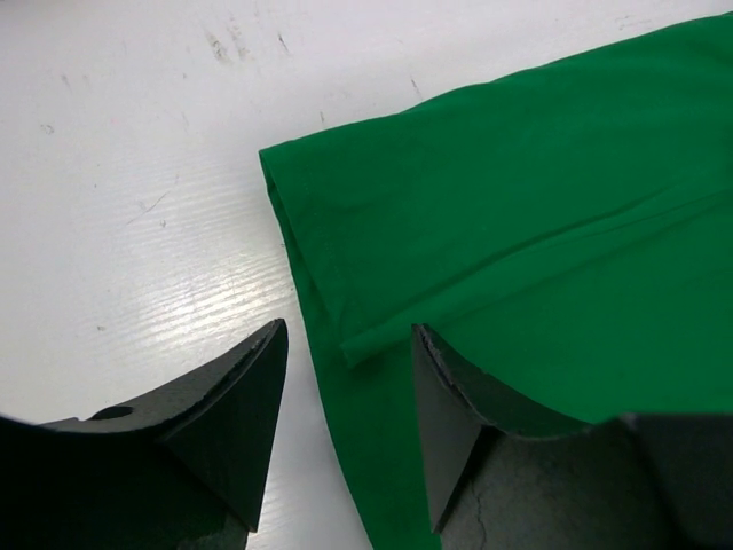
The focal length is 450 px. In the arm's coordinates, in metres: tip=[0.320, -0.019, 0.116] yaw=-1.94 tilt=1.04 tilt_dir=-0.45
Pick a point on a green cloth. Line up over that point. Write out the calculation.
Green cloth: pixel (541, 212)
Spot straight below the gripper: (330, 338)
Gap right in the picture ≈ 0.130 m
Gap up in the picture ≈ 0.078 m
Picture right, in the arm's axes = (cos(yaw), sin(yaw)) = (cos(-1.94), sin(-1.94)) = (-0.361, -0.933)
Picture up, in the arm's axes = (-sin(yaw), cos(yaw)) = (0.933, -0.361)
Move = gap right · picture right + gap up · picture up = 0.130 · (-0.361, -0.933) + 0.078 · (0.933, -0.361) = (0.026, -0.149) m
New position = tip + move = (0.320, -0.019) + (0.026, -0.149) = (0.346, -0.168) m
Distance to move = √(0.026² + (-0.149)²) = 0.151 m
Lined up before moving (within 0.02 m)? 0.151 ≥ 0.02, so no
